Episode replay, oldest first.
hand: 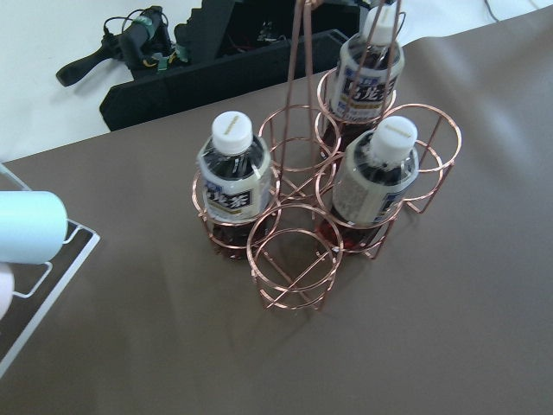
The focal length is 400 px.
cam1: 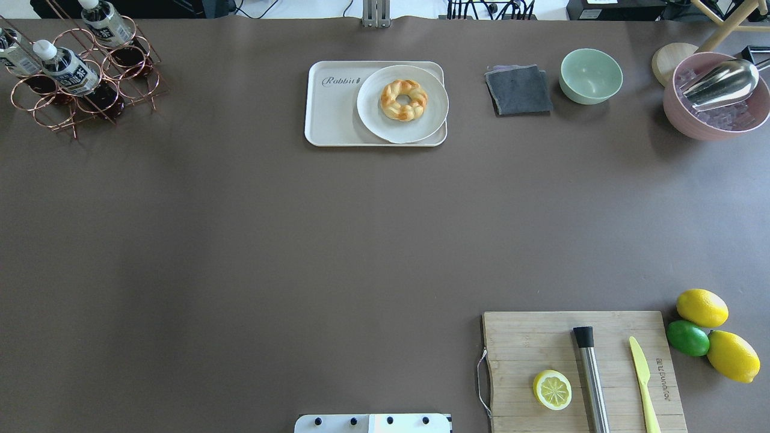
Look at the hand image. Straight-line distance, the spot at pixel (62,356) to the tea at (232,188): twelve inches.
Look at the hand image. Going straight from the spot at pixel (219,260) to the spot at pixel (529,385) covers fourteen inches.
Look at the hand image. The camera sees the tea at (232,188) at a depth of fourteen inches.
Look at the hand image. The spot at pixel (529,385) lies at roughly sixteen inches from the camera.
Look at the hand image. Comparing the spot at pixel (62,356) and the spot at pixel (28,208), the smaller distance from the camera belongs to the spot at pixel (28,208).
